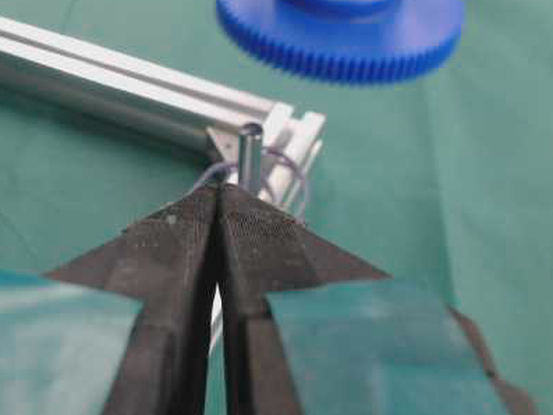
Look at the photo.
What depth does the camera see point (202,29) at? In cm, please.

47

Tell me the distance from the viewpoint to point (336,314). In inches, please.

3

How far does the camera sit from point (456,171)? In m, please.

0.41

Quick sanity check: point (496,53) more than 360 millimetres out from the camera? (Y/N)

Y

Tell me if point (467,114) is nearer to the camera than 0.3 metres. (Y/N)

N

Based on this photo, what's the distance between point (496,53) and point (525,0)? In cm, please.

6

